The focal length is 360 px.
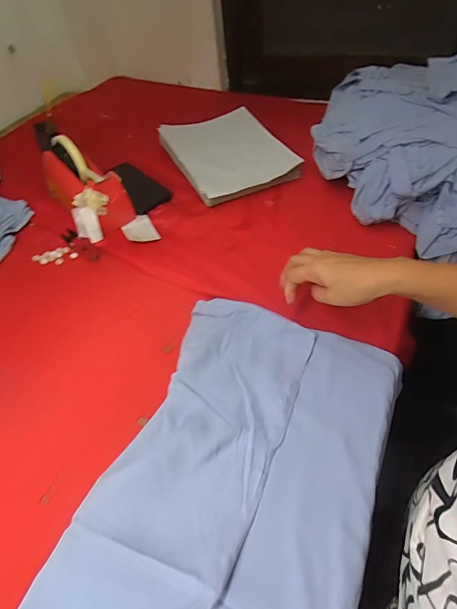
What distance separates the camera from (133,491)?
0.36 meters

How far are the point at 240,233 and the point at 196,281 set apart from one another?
5.39 inches

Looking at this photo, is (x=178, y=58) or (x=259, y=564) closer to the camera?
(x=259, y=564)

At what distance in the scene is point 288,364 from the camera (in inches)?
18.00

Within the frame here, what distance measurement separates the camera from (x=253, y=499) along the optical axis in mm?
372

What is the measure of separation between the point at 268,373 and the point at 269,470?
11.1 centimetres

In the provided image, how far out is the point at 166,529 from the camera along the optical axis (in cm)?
34.8

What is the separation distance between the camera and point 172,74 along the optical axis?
42.01 inches

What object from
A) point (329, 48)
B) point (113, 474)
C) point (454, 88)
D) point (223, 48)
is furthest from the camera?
point (223, 48)

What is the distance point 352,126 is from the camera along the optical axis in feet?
2.00

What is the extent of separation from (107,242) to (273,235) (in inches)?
11.31

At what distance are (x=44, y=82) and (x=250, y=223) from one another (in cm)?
84.4

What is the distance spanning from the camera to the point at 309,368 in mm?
459

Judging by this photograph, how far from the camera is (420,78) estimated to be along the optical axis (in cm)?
61.7

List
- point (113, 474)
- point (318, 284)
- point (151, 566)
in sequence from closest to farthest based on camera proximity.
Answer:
point (151, 566) < point (113, 474) < point (318, 284)

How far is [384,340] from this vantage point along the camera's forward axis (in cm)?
47.2

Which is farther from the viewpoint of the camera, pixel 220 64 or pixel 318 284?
pixel 220 64

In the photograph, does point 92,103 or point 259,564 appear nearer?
point 259,564

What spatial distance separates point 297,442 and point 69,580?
256 millimetres

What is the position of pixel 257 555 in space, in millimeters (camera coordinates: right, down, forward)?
(28, 240, 344)

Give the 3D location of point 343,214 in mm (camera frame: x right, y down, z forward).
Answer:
(201, -158, 631)

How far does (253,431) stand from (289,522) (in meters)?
0.10

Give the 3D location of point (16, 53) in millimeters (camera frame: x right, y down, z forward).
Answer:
(-574, -681, 972)
